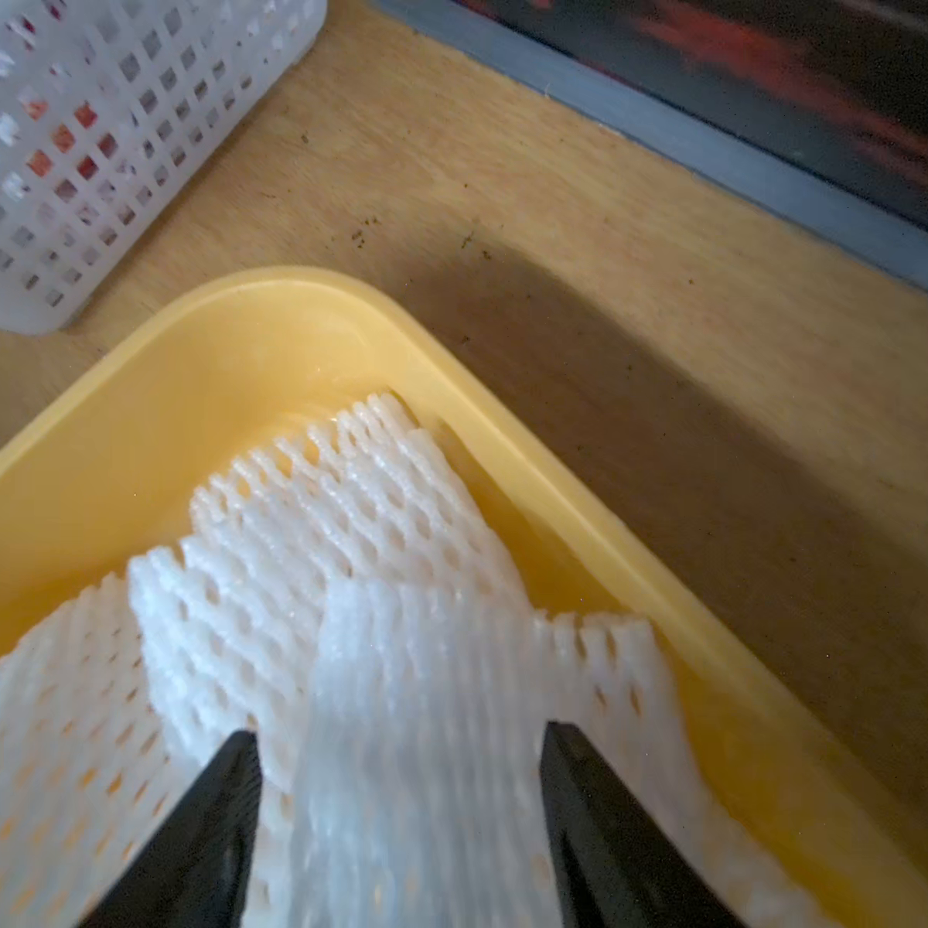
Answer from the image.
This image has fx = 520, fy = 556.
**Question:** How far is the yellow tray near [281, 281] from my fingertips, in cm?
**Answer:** 10.5

